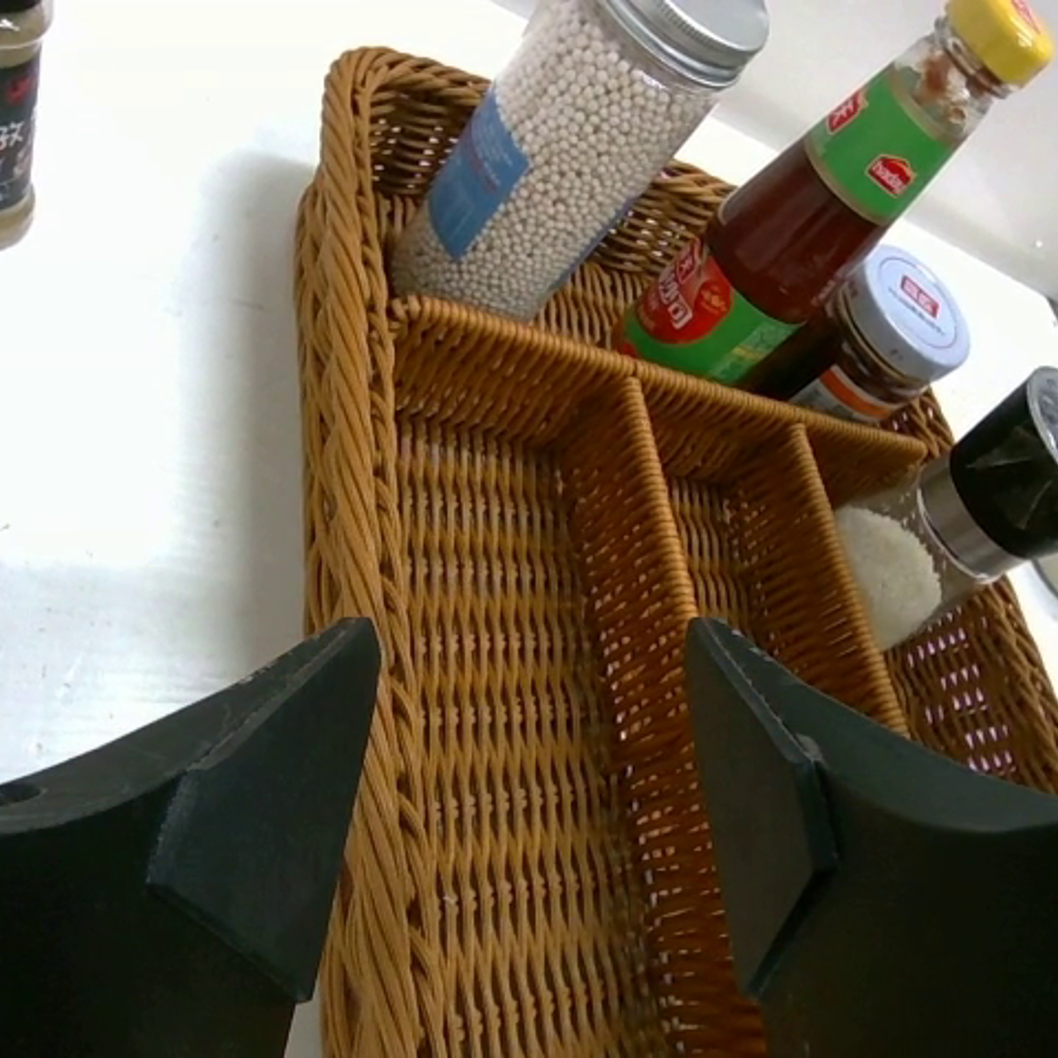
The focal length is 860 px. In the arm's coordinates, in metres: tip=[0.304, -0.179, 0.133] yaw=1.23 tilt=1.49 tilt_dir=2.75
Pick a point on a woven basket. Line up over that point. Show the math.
Woven basket: pixel (534, 497)
Spot straight below the gripper: (388, 744)
Gap right in the picture ≈ 0.063 m
Gap up in the picture ≈ 0.123 m
Picture right, in the arm's axes = (cos(yaw), sin(yaw)) = (cos(1.23), sin(1.23)) = (0.334, 0.942)
Picture up, in the arm's axes = (-sin(yaw), cos(yaw)) = (-0.942, 0.334)
Move = gap right · picture right + gap up · picture up = 0.063 · (0.334, 0.942) + 0.123 · (-0.942, 0.334) = (-0.095, 0.100) m
New position = tip + move = (0.304, -0.179) + (-0.095, 0.100) = (0.209, -0.079) m
Length of the move = √((-0.095)² + 0.100²) = 0.138 m
Already lined up (within 0.02 m)? 0.138 ≥ 0.02, so no
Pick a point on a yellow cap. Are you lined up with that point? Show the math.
Yellow cap: pixel (1023, 49)
Spot straight below the gripper: (388, 744)
Gap right in the picture ≈ 0.108 m
Gap up in the picture ≈ 0.176 m
Picture right, in the arm's axes = (cos(yaw), sin(yaw)) = (cos(1.23), sin(1.23)) = (0.334, 0.942)
Picture up, in the arm's axes = (-sin(yaw), cos(yaw)) = (-0.942, 0.334)
Move = gap right · picture right + gap up · picture up = 0.108 · (0.334, 0.942) + 0.176 · (-0.942, 0.334) = (-0.130, 0.161) m
New position = tip + move = (0.304, -0.179) + (-0.130, 0.161) = (0.174, -0.018) m
Length of the move = √((-0.130)² + 0.161²) = 0.207 m
Lined up (within 0.02 m)? 0.207 ≥ 0.02, so no
